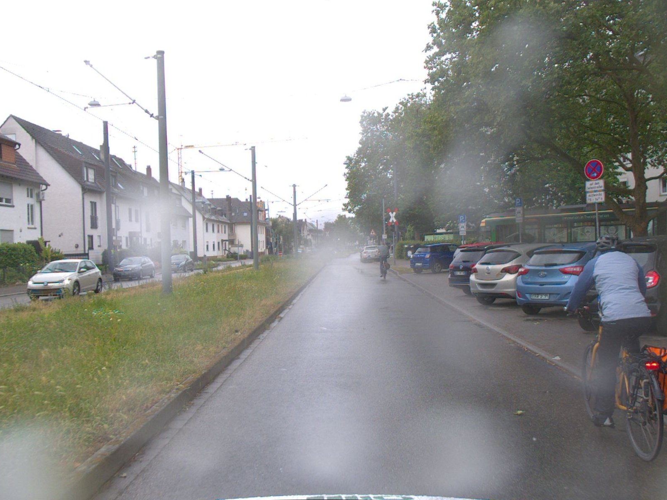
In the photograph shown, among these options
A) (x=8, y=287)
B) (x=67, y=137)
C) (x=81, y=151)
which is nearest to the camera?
(x=8, y=287)

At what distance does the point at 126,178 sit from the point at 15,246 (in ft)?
111

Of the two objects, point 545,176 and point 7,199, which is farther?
point 545,176

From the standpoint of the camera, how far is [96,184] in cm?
5896

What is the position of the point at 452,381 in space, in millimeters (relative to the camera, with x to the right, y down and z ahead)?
(1395, 1474, 7955)

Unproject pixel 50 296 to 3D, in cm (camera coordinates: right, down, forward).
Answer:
(-884, 139, 2089)

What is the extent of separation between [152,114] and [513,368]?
1423 centimetres

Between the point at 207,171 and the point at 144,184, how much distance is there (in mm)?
37703

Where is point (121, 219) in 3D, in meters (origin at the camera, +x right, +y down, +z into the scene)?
(-20.36, -2.81, 64.21)

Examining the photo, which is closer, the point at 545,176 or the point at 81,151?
the point at 545,176

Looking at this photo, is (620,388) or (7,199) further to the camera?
(7,199)

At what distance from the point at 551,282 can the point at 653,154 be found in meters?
24.9

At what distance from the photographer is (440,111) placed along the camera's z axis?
29.3 meters

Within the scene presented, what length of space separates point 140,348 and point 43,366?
1325 mm

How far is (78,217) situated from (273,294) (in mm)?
41141

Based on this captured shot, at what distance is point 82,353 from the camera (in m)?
8.29

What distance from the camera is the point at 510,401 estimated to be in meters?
6.98

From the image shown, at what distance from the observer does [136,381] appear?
23.2ft

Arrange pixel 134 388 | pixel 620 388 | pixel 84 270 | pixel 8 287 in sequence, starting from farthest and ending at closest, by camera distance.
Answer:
pixel 8 287 > pixel 84 270 > pixel 134 388 > pixel 620 388

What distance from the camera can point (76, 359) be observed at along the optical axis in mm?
7565

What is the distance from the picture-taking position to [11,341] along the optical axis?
9370 mm

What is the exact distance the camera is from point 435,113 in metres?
33.4

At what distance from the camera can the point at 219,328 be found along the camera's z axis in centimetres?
1130
